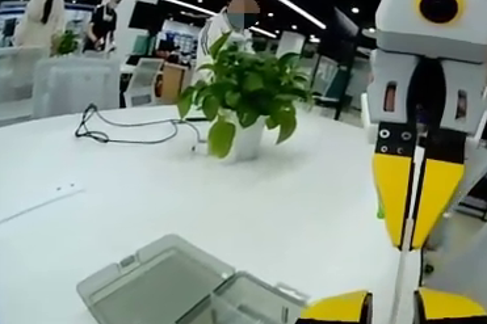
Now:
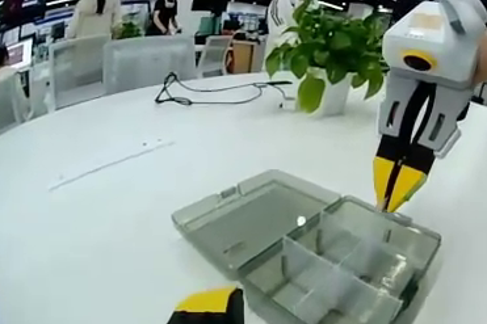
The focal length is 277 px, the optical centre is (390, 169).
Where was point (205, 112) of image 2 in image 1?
[120, 151]
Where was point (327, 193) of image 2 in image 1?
[222, 266]
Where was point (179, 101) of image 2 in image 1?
[96, 137]
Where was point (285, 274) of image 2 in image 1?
out of view
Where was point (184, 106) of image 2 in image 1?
[101, 144]
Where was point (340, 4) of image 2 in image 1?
[273, 32]
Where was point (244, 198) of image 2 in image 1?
[144, 267]
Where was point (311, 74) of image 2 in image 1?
[222, 116]
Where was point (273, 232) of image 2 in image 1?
[169, 311]
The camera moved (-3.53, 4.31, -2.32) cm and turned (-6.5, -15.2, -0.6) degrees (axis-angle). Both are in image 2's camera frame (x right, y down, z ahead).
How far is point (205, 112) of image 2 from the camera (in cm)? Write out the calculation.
Same point in image 1: (120, 151)
Lens distortion: too large to triangulate
Depth ≈ 56.7 cm
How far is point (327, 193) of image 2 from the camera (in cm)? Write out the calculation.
Same point in image 1: (222, 266)
Lens distortion: too large to triangulate
Depth ≈ 31.3 cm
